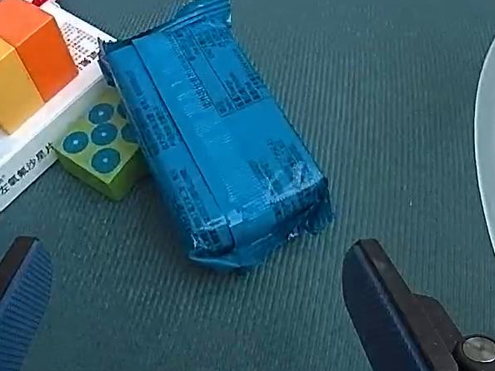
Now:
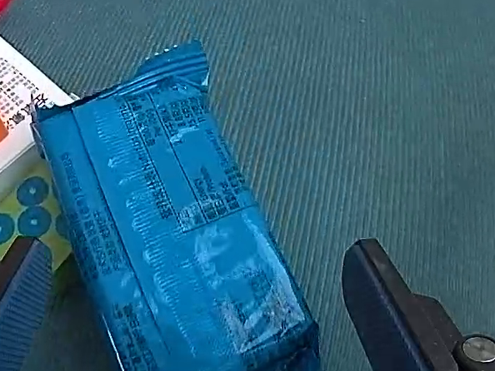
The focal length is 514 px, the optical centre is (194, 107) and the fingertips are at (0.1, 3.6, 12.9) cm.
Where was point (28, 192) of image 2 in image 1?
[98, 114]
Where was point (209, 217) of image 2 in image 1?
[239, 105]
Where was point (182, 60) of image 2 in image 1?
[210, 4]
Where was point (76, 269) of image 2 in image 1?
[142, 156]
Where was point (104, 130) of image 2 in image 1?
[157, 52]
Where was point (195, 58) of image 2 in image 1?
[220, 2]
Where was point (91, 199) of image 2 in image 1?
[150, 99]
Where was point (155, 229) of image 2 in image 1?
[200, 115]
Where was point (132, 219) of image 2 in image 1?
[182, 109]
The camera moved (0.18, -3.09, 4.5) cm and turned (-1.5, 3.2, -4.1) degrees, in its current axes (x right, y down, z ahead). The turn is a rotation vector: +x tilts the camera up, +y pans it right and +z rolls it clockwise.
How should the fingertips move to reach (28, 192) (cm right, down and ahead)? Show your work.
Match in image 1: (98, 114)
Lens distortion: small
With the camera's turn undone = (98, 114) rotated by (1.5, -3.2, 4.1) degrees = (68, 93)
Disparity in y = 93 - 192 = -99 px
Pixels from centre = 93 - 107 = -14 px
Depth = (focal length * move down - pixels from centre * move ahead) / disparity = (514 * (-3.09) - (-14) * 4.5) / (-99) = (-1588.26 - (-63)) / (-99) = -1525.26 / (-99) = 15.4 cm
Right of the camera ~ -5.2 cm
Down from the camera ~ 2.7 cm
From the fingertips = (right, down, depth) - fingertips = (-5.2, 2.7, 15.4) - (0.1, 3.6, 12.9) = (-5.3, -0.9, 2.5) cm
If I closed now, would that point be between the fingertips? no
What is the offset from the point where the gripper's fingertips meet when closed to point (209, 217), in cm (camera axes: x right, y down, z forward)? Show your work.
Match in image 1: (239, 105)
Lens distortion: small
With the camera's turn undone = (239, 105) rotated by (1.5, -3.2, 4.1) degrees = (211, 94)
Disparity in y = 94 - 217 = -123 px
Pixels from centre = 94 - 107 = -13 px
Depth = (focal length * move down - pixels from centre * move ahead) / disparity = (514 * (-3.09) - (-13) * 4.5) / (-123) = (-1588.26 - (-58.5)) / (-123) = -1529.76 / (-123) = 12.4 cm
Right of the camera = (x - centre x) * depth / focal length = (209 - 194) * 12.4 / 514 = 0.4 cm
Down from the camera = (y - centre y) * depth / focal length = (217 - 107) * 12.4 / 514 = 2.7 cm
From the fingertips = (right, down, depth) - fingertips = (0.4, 2.7, 12.4) - (0.1, 3.6, 12.9) = (0.3, -0.9, -0.5) cm
If I closed now, would that point be between the fingertips? maybe
